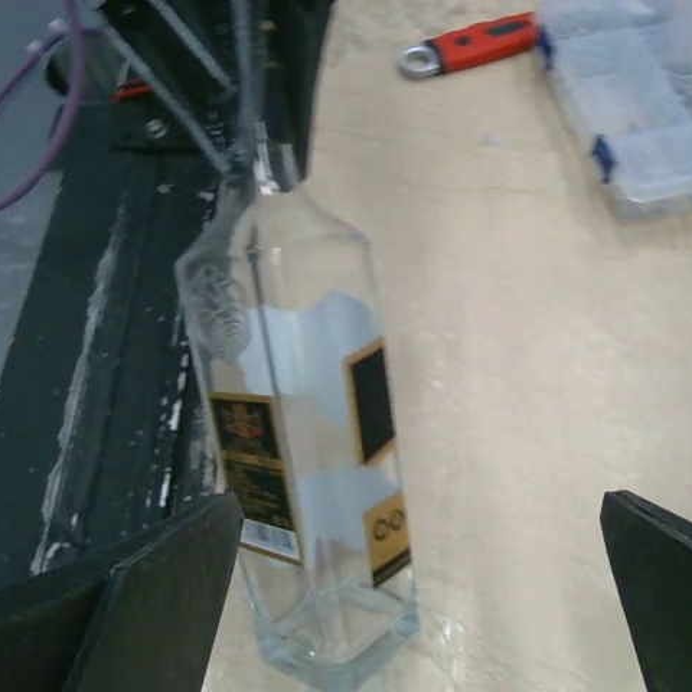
If this photo were flipped vertically, would the bottle at x=277, y=289 appear on the right or left side of the gripper?
A: right
B: left
B
If the camera image were accidentally flipped horizontally twice, which side of the gripper would the bottle at x=277, y=289 be on, right or left?
A: right
B: left
B
